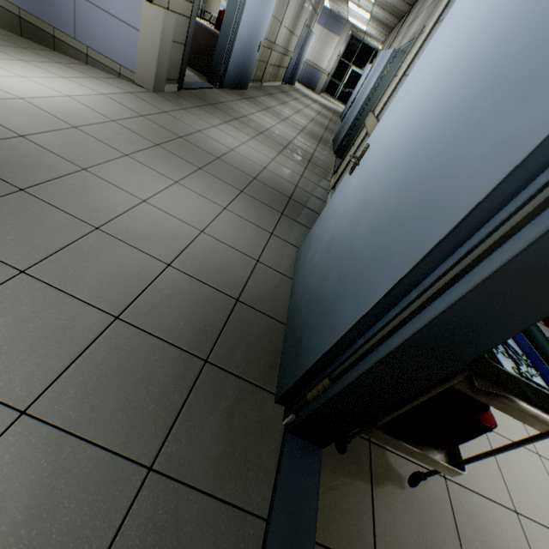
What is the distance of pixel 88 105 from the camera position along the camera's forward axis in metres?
2.88

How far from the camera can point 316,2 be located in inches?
399

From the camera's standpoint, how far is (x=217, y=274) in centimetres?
192

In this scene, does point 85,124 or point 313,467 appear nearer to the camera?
point 313,467

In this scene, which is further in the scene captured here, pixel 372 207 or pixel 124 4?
pixel 124 4

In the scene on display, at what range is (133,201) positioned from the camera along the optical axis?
209cm

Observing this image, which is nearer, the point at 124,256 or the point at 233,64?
the point at 124,256

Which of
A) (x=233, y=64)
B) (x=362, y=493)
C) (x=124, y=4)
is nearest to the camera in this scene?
(x=362, y=493)

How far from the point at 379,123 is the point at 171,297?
67.7 inches

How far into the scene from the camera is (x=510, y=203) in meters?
0.66

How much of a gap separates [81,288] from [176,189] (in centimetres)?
134

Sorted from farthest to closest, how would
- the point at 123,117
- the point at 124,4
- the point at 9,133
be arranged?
the point at 124,4 > the point at 123,117 > the point at 9,133

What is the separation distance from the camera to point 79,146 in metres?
2.29

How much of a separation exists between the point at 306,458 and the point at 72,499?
903mm

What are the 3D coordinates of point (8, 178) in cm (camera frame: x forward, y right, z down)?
(172, -167, -60)

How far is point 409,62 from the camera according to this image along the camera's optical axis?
3109mm

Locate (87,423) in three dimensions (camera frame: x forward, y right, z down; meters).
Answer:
(1.05, -0.72, 0.57)

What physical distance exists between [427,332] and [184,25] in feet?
17.1

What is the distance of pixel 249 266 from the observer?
2.14 m

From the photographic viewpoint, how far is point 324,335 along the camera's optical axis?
1.18m

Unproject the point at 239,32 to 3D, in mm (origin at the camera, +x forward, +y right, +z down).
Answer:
(5402, -684, -4769)

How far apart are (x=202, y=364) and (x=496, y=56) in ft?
5.50

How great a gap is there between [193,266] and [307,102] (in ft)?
38.2
